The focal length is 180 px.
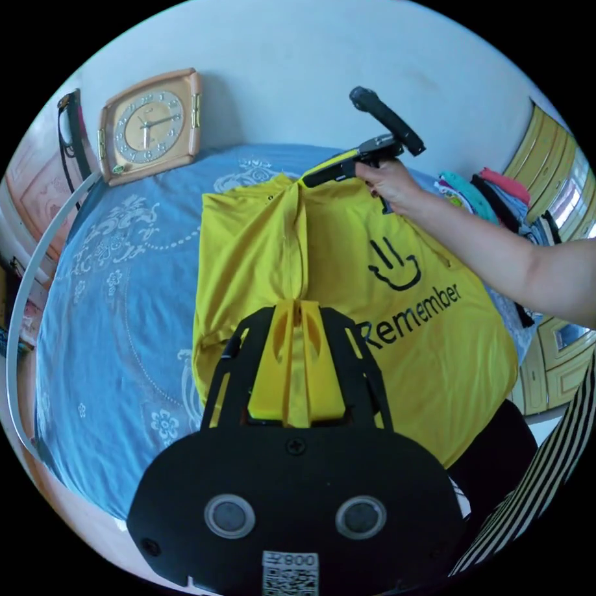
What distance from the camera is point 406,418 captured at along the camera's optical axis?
0.216 metres

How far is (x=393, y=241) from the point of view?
15.92 inches

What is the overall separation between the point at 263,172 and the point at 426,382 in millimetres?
675

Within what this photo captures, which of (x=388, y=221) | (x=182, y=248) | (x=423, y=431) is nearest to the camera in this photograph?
(x=423, y=431)

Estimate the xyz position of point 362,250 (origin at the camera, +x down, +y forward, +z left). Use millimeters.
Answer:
(-103, 370, -138)

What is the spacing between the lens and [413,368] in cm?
25.8

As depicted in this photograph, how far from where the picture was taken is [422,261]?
0.391m

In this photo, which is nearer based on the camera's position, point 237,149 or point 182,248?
point 182,248

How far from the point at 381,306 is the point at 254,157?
2.138 ft

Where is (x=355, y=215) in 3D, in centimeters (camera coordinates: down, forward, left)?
(-21.1, 42.5, -14.6)

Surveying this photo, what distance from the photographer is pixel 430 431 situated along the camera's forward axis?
0.205 metres

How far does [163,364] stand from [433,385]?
1.463 feet

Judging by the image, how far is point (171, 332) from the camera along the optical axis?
24.0 centimetres

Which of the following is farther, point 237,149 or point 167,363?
point 237,149

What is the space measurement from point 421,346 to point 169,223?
1.951ft

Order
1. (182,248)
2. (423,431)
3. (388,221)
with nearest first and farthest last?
(423,431) → (182,248) → (388,221)

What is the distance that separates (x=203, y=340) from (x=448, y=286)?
53.8 centimetres

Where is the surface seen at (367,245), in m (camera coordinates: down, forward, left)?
(-0.119, 0.381, -0.153)

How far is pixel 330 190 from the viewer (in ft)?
1.499

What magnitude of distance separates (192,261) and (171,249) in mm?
66

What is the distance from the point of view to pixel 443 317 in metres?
0.321

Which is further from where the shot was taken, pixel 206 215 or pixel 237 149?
pixel 237 149

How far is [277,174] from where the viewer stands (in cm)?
49.0
